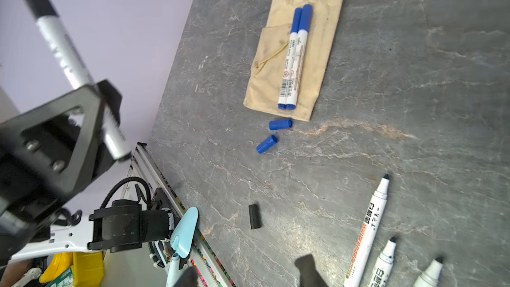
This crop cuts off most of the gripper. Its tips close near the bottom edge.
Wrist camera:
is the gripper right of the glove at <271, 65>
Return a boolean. False
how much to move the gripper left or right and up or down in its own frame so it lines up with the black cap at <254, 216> 10 millimeters to the right, 144 millimeters down
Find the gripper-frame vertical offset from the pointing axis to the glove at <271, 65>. 45 millimeters up
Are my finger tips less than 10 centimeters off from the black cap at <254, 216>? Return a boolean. False
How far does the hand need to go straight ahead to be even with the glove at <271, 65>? 314 millimeters
